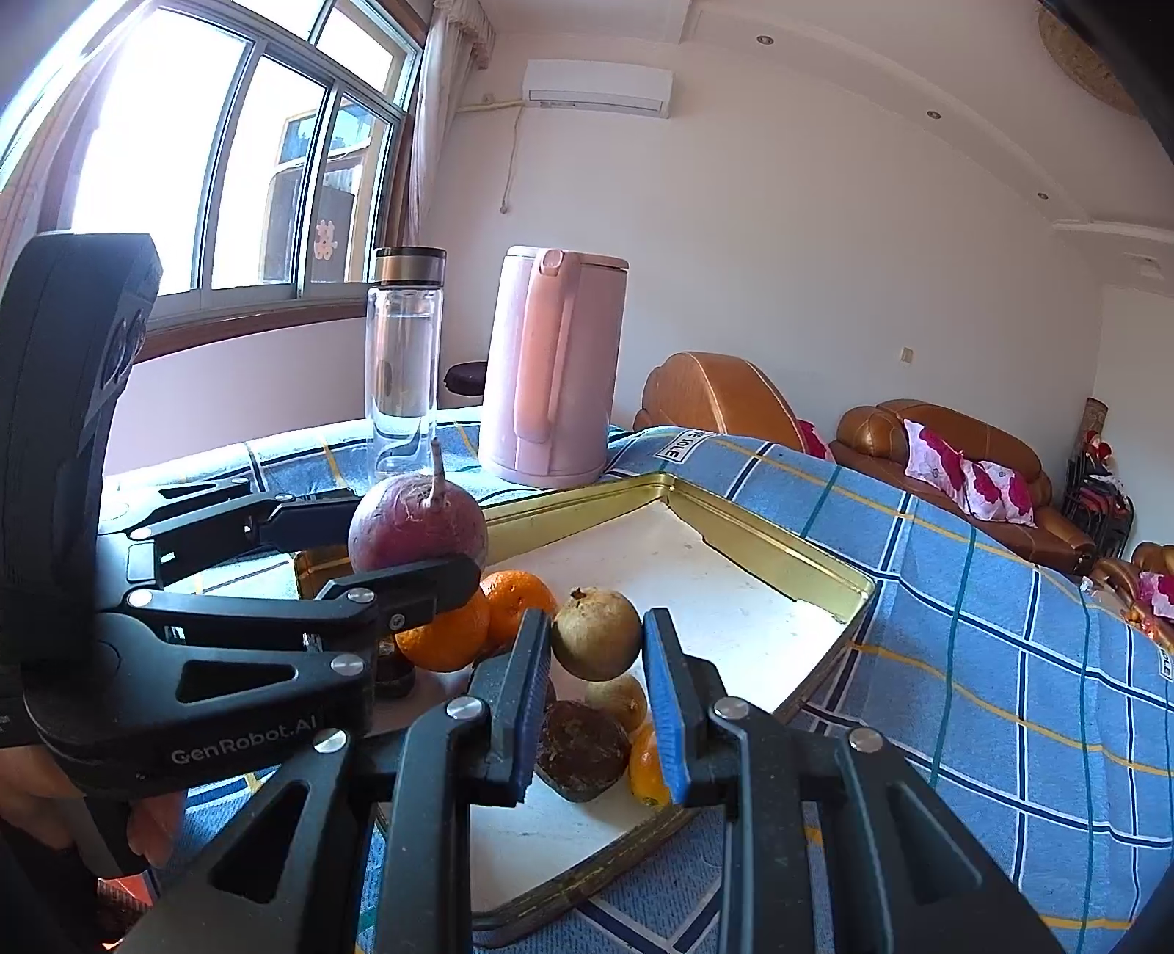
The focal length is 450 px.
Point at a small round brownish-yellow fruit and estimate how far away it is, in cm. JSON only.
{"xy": [596, 634], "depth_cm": 11.0}
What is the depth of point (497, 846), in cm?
12.3
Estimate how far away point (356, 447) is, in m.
0.41
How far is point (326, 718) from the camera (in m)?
0.07
